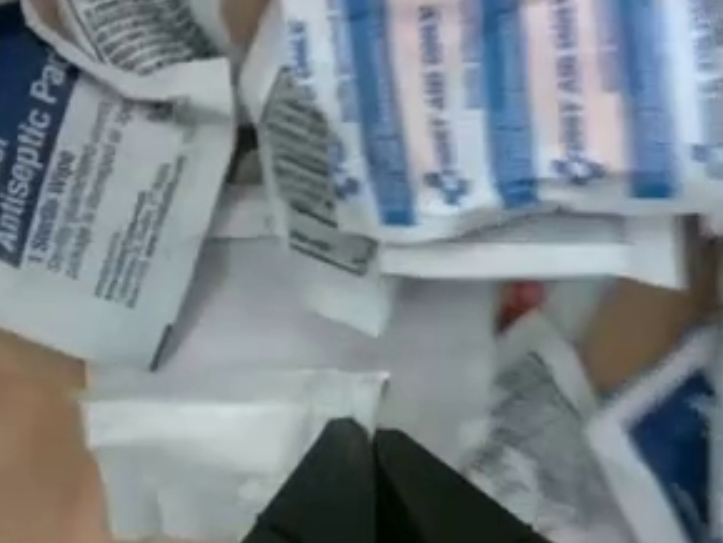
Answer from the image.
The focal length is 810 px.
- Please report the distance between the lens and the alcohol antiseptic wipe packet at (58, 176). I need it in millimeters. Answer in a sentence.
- The distance between the camera and the alcohol antiseptic wipe packet at (58, 176) comes out to 117 mm.
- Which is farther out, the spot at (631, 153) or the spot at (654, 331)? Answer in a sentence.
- Of the spot at (631, 153) and the spot at (654, 331), the one with the larger depth is the spot at (654, 331).
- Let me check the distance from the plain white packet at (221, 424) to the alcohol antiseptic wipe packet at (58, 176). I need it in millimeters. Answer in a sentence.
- The real-world distance between the plain white packet at (221, 424) and the alcohol antiseptic wipe packet at (58, 176) is approximately 45 mm.
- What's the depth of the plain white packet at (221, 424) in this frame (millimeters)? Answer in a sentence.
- The camera sees the plain white packet at (221, 424) at a depth of 127 mm.
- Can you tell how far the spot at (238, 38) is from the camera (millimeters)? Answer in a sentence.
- Along the camera's viewing axis, the spot at (238, 38) is 120 mm out.
